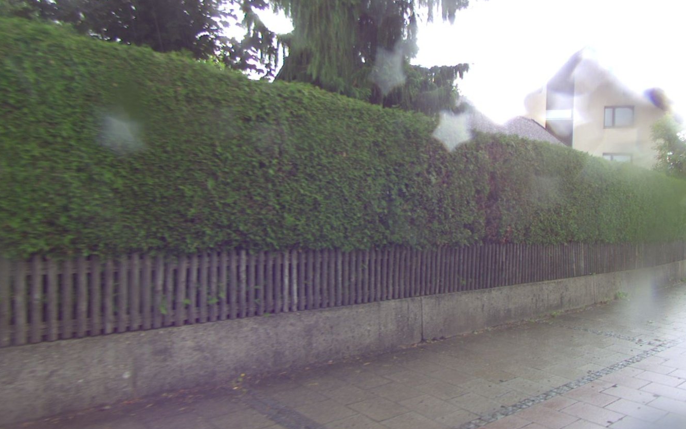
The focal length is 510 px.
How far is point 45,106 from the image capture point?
3362 mm

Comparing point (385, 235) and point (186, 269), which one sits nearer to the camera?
point (186, 269)

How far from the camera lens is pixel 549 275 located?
781 cm

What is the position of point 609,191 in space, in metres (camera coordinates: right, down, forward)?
(4.81, -0.41, 9.14)

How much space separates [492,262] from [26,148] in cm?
551

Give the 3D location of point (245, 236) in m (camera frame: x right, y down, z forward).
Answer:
(-0.83, 0.18, 4.37)

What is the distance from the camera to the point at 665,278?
11.8m

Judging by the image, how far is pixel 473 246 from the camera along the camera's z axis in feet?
21.2

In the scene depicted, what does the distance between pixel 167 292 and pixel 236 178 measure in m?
1.03

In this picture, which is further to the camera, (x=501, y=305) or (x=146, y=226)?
(x=501, y=305)

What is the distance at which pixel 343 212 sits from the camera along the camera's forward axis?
498 cm

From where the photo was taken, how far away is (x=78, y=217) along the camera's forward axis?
3.54 m

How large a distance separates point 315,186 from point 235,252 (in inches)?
37.9

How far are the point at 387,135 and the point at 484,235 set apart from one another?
2388 mm

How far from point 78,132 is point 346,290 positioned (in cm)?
275

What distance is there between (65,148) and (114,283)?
3.18 feet

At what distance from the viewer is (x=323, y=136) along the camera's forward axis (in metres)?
4.85

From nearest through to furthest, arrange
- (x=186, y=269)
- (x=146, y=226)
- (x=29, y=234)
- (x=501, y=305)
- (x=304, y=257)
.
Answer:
1. (x=29, y=234)
2. (x=146, y=226)
3. (x=186, y=269)
4. (x=304, y=257)
5. (x=501, y=305)

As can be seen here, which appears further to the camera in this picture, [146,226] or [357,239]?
[357,239]

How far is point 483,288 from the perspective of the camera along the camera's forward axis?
21.5ft

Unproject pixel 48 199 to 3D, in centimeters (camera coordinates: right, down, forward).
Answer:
(-193, -10, 339)

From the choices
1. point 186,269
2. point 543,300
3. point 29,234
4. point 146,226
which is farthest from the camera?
point 543,300

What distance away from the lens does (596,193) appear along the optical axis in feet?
28.7
